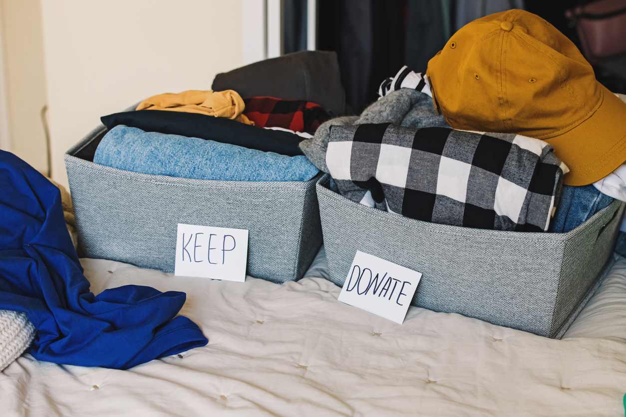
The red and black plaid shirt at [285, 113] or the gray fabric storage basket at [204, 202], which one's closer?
gray fabric storage basket
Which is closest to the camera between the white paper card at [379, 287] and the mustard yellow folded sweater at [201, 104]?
white paper card
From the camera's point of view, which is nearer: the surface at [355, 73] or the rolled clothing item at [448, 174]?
rolled clothing item at [448, 174]
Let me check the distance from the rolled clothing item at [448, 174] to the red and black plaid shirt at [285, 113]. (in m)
0.42
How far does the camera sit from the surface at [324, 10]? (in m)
2.00
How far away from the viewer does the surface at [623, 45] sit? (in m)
1.63
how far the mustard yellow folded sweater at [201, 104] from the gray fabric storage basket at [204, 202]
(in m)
0.25
